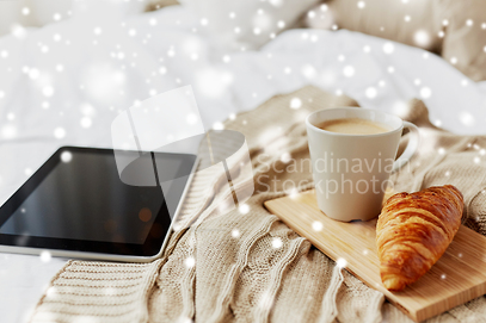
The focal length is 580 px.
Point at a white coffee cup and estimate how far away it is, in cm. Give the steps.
Pixel: (356, 161)
Edge pixels: (331, 217), (377, 111)
Size in the image = √((377 - 331)² + (217 - 111)²) = 116 px
Actual size ≈ 10.8 cm
Distance from the camera = focal length · actual size / size in the image = 580 · 10.8 / 116 = 54.0 cm
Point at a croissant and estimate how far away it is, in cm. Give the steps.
Pixel: (416, 233)
Edge pixels: (383, 285), (449, 185)
Size in the image = √((449 - 383)² + (285 - 185)²) = 120 px
Actual size ≈ 9.7 cm
Distance from the camera = focal length · actual size / size in the image = 580 · 9.7 / 120 = 46.9 cm
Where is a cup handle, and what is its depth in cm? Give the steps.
Pixel: (408, 147)
Edge pixels: (392, 172), (416, 125)
Size in the image = √((416 - 392)² + (172 - 125)²) = 53 px
Actual size ≈ 5.3 cm
Distance from the camera = focal length · actual size / size in the image = 580 · 5.3 / 53 = 58.0 cm
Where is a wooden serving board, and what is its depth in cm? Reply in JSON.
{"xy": [435, 286], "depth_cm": 45.3}
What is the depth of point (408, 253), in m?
0.446
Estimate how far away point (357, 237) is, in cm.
52.8
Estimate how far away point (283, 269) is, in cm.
48.6
